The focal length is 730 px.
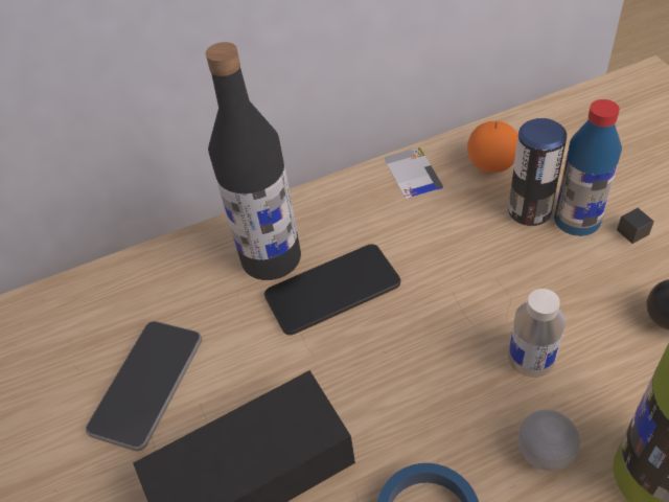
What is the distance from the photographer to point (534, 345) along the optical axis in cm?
72.3

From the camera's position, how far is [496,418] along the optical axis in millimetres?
742

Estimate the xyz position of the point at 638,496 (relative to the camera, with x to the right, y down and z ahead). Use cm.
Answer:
(27.5, 22.2, 65.8)

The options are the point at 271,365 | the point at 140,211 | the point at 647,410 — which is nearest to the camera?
the point at 647,410

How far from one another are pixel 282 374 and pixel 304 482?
5.37 inches

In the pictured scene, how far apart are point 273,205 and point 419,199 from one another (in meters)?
0.236

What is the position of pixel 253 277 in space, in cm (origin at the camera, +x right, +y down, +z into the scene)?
(-9.9, 3.3, 88.9)

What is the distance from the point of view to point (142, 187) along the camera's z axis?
101.3 centimetres

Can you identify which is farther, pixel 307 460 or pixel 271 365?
pixel 271 365

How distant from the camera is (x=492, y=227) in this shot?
90.7 cm

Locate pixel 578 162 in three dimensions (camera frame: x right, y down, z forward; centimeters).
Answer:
(27.1, -9.8, 80.7)

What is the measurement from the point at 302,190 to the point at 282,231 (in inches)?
6.22

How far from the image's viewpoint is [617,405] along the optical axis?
29.13 inches

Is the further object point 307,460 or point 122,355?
point 122,355

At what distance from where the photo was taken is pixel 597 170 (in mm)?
803

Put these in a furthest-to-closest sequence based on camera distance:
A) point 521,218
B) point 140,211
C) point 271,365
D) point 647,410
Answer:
point 140,211, point 521,218, point 271,365, point 647,410

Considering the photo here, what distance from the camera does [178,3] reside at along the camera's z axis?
33.37 inches

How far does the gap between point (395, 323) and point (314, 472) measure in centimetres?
20.7

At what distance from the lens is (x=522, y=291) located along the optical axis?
841mm

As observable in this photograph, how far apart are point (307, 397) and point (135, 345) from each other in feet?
0.783

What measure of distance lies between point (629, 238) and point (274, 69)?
1.633ft

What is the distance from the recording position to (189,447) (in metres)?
0.684

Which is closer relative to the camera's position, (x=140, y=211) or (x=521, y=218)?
(x=521, y=218)
